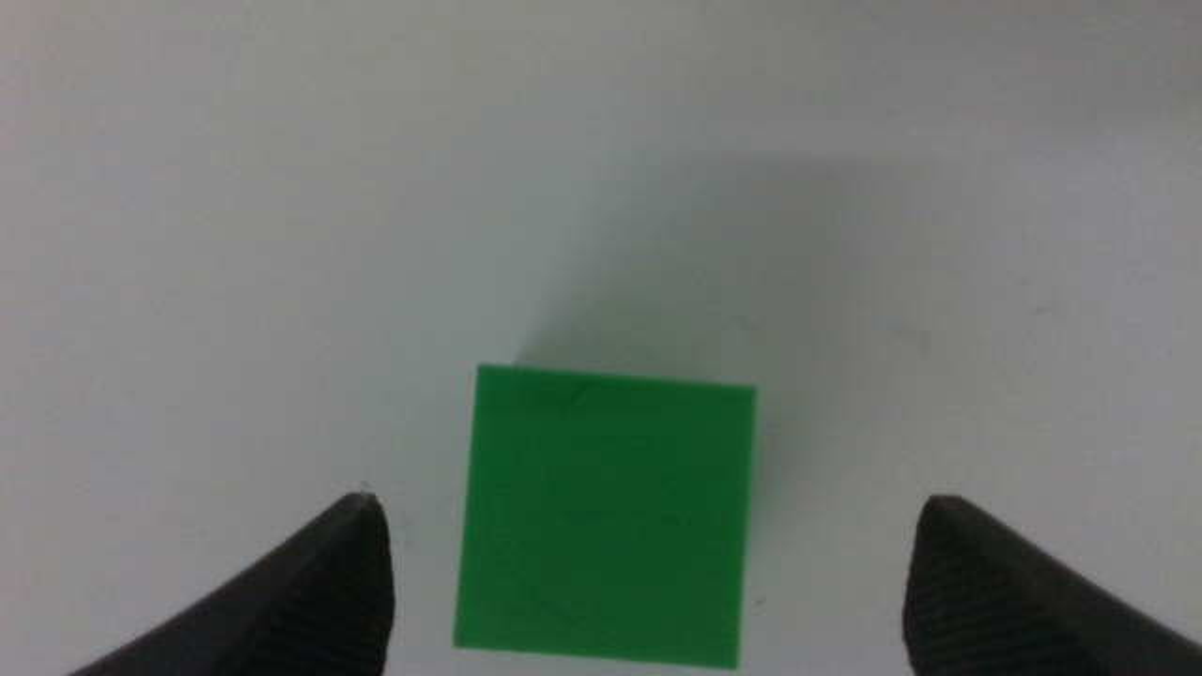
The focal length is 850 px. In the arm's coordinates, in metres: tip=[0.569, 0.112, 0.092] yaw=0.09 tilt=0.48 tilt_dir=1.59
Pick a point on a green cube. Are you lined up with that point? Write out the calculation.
Green cube: pixel (611, 453)
Where the gripper would land: (627, 549)
Error right in the picture ≈ -0.004 m
Error up in the picture ≈ 0.016 m
Picture right, in the arm's axes = (cos(yaw), sin(yaw)) = (cos(0.09), sin(0.09)) = (0.996, 0.090)
Picture up, in the arm's axes = (-sin(yaw), cos(yaw)) = (-0.090, 0.996)
Move = error right · picture right + error up · picture up = -0.004 · (0.996, 0.090) + 0.016 · (-0.090, 0.996) = (-0.005, 0.016) m
New position = tip + move = (0.569, 0.112) + (-0.005, 0.016) = (0.564, 0.128) m
Distance to move = √((-0.005)² + 0.016²) = 0.017 m
Lined up (within 0.02 m)? 0.017 < 0.02, so yes
